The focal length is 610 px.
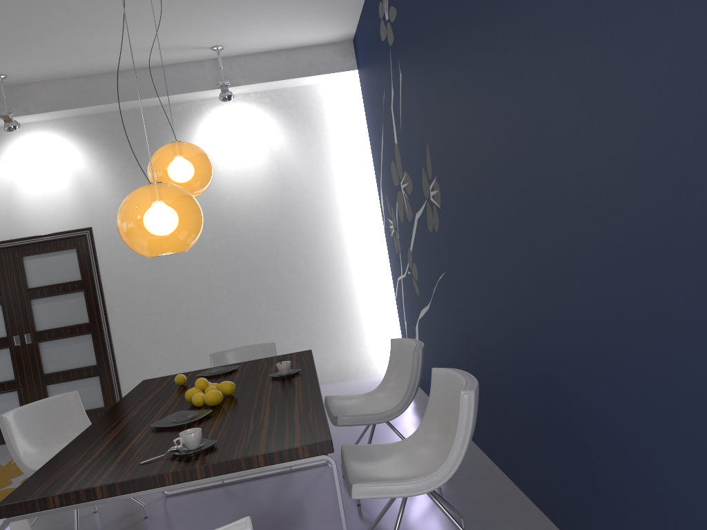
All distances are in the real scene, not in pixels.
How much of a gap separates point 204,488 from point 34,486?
6.67ft

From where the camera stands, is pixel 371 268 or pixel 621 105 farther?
pixel 371 268

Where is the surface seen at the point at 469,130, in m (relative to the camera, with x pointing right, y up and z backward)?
(0.59, 0.68, -3.11)

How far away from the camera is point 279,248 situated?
6532 millimetres

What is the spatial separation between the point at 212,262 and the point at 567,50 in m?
5.01

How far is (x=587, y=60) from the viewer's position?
1.89 metres

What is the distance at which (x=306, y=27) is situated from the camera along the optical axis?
18.7ft

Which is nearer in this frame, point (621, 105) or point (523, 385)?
point (621, 105)

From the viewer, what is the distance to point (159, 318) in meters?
6.41

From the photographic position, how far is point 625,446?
206cm

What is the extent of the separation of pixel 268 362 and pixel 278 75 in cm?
344

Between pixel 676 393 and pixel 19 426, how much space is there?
11.4 ft

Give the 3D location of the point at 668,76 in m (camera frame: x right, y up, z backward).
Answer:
(0.78, 0.47, -1.52)

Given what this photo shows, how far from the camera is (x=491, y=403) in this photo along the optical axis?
3.54 meters

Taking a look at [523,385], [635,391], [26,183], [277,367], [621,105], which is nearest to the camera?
[621,105]

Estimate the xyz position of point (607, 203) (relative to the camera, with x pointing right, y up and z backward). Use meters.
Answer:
(0.79, 0.19, -1.91)

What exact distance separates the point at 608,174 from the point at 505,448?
2010 millimetres

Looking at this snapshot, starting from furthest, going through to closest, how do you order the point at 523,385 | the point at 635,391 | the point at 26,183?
the point at 26,183 → the point at 523,385 → the point at 635,391

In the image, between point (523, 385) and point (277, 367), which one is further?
point (277, 367)

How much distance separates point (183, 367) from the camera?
645 centimetres

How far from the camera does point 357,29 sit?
590cm

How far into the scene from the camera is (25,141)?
20.5ft

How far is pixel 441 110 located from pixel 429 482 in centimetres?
210
